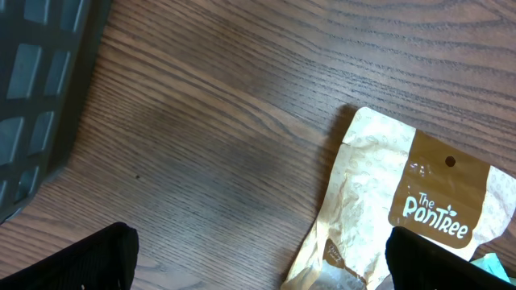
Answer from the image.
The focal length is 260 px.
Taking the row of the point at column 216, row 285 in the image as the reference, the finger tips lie above it.
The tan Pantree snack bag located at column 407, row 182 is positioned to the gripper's right.
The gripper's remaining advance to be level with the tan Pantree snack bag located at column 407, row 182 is 7.4 cm.
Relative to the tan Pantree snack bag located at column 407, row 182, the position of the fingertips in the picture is lower.
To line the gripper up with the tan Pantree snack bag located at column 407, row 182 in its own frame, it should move 9.9 cm right and 2.6 cm down.
